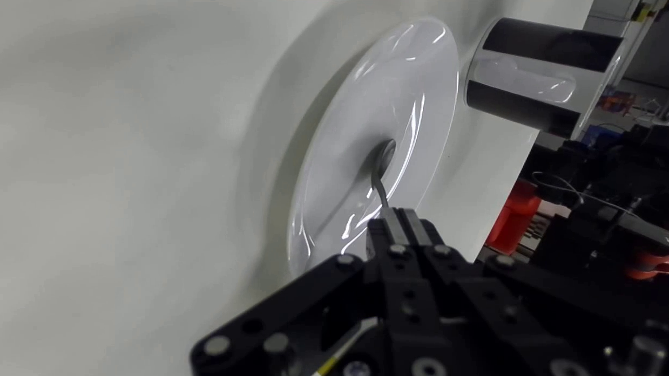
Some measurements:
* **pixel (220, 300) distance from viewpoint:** 0.190 metres
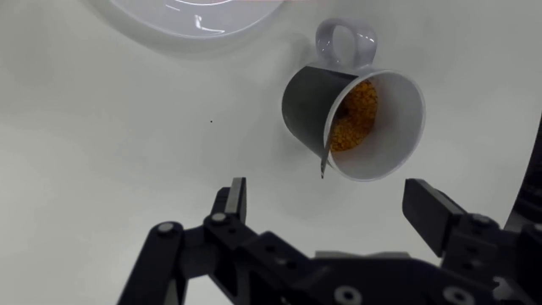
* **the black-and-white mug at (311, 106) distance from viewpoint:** 0.226 metres
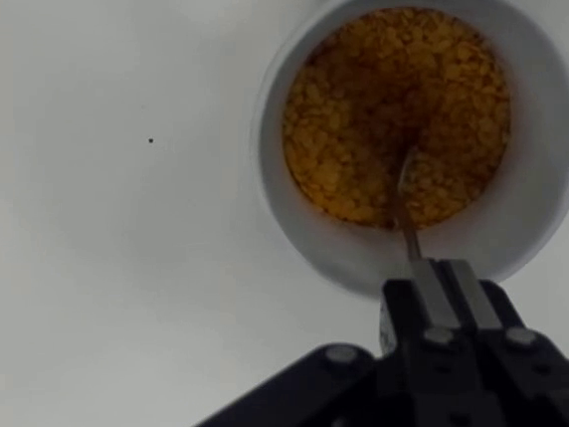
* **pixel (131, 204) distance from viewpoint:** 0.291 metres
